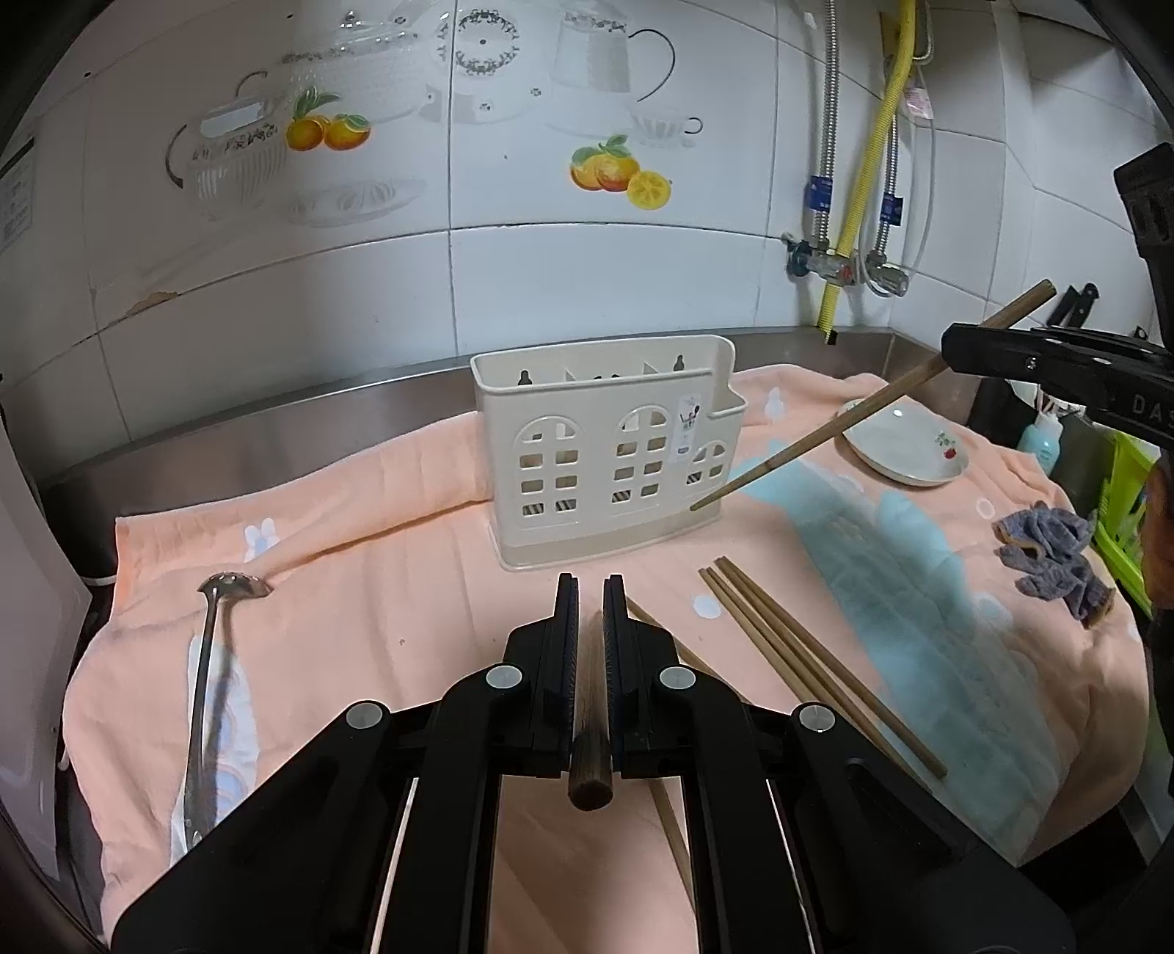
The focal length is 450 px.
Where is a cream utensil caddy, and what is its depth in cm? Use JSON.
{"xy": [609, 458], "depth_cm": 28.7}
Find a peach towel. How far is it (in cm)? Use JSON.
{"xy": [381, 587], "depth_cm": 28.9}
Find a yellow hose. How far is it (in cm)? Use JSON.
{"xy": [875, 167], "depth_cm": 35.3}
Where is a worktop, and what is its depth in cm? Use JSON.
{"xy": [279, 434], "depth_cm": 29.3}
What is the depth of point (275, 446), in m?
0.29
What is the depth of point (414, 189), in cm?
26.8
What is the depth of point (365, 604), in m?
0.28
